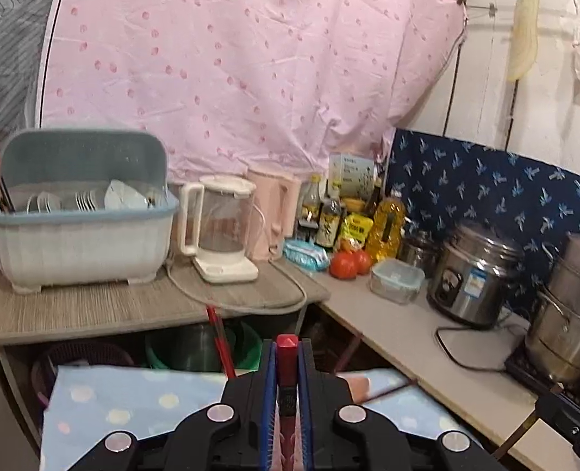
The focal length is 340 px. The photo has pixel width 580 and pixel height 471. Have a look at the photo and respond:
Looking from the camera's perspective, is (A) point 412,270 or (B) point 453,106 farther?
(B) point 453,106

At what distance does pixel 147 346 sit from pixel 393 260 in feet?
2.566

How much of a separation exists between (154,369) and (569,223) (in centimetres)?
128.1

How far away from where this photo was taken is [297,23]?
3.041 feet

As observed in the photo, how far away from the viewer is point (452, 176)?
1.143 metres

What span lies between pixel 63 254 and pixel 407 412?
720 millimetres

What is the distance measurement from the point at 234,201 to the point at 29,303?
20.02 inches

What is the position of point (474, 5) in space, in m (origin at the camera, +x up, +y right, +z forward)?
(1.012, 0.789, 1.025)

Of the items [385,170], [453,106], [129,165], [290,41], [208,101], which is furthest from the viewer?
[385,170]

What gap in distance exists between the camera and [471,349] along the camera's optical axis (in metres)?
0.728

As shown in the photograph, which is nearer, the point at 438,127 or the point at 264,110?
the point at 264,110

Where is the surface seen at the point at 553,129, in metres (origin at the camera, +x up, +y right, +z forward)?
(0.402, 0.935, 0.879)

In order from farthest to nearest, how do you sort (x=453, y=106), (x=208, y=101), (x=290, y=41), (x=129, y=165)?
(x=453, y=106) > (x=290, y=41) > (x=208, y=101) > (x=129, y=165)

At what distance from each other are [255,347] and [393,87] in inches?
42.21

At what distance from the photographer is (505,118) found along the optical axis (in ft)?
3.378

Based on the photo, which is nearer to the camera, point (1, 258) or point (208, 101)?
point (1, 258)

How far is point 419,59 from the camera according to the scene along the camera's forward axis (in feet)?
3.754

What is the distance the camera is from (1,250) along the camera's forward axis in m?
0.456

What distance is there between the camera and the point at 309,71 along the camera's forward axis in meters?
1.022

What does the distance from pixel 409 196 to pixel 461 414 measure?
3.206ft

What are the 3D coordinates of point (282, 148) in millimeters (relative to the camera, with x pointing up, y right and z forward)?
(288, -24, 1074)

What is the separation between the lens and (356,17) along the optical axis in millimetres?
1023

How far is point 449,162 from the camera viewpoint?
114.3cm
